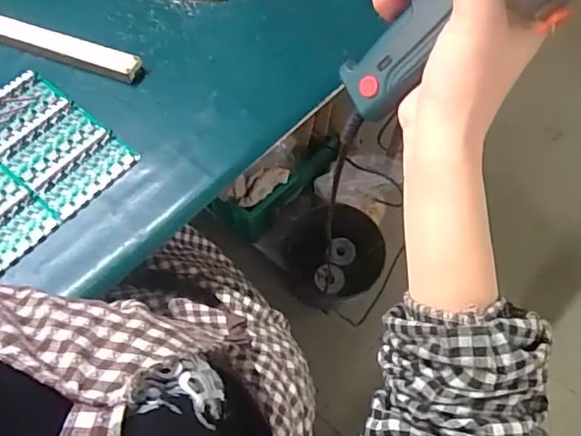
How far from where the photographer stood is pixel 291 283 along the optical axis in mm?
1200

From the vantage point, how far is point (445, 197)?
0.295 metres

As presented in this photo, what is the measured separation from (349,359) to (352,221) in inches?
11.62

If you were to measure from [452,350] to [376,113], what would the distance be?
143 mm

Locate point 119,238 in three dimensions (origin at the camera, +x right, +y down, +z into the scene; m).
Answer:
(-0.165, 0.020, 0.518)

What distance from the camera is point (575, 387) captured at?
3.829 feet

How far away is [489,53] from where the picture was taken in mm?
256

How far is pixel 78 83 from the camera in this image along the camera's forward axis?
618mm

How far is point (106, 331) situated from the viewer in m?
0.293

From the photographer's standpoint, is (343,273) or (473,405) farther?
(343,273)

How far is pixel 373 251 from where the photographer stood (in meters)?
1.150

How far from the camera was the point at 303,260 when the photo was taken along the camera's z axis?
3.927 ft

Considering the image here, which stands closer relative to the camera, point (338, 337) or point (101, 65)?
point (101, 65)

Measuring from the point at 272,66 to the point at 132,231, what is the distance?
0.823ft

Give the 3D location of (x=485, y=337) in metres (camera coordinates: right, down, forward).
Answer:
(0.101, 0.062, 0.280)

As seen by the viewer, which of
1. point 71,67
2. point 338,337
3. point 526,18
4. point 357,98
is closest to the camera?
point 526,18

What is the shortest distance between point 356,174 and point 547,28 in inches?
34.76

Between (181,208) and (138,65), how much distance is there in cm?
18.3

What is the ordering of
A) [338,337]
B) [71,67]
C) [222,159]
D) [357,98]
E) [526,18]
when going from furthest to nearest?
[338,337]
[71,67]
[222,159]
[357,98]
[526,18]

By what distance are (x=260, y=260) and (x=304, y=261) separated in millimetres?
101

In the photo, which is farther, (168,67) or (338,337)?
(338,337)

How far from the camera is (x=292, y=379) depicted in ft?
1.668

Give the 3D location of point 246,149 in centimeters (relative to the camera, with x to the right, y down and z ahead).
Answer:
(-4.6, -7.3, 57.2)
